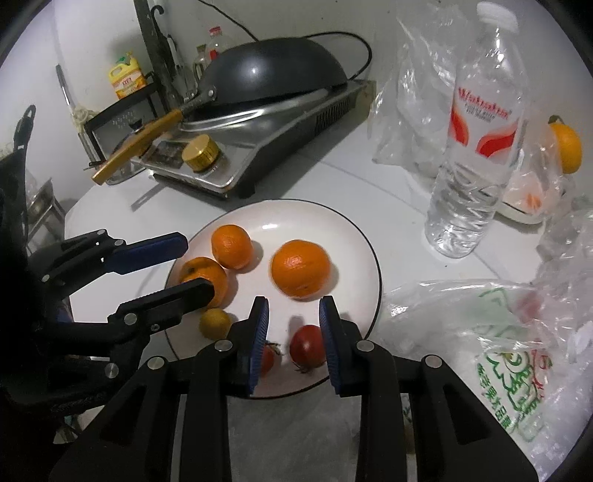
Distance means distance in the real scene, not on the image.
Operator: Kindly provide the distance between the spot at pixel [454, 274] and the spot at pixel [239, 53].
Robot: ~43.1 centimetres
Operator: Kindly provide the distance between the spot at pixel [132, 161] and the spot at pixel [337, 220].
Robot: ~40.0 centimetres
Operator: Kindly provide the distance between the spot at pixel [399, 342] and the spot at pixel [286, 188].
Robot: ~22.0 centimetres
Operator: Verify: the spot at pixel [132, 161] has smaller depth from the camera than the spot at pixel [286, 188]. Answer yes or no.
Robot: No
Operator: What depth does the camera see the spot at pixel [239, 53] at?
Robot: Estimated at 27.5 centimetres.
Operator: Can you tell how much farther the camera is from the spot at pixel [337, 220] than from the spot at pixel [399, 342]?
Robot: Roughly 5.1 centimetres.
Operator: How far does the camera sit from the spot at pixel [454, 274]?
Robot: 17.4 centimetres.
Operator: Can you tell how far the spot at pixel [304, 231] is from the camera?
Robot: The depth is 21.2 centimetres.
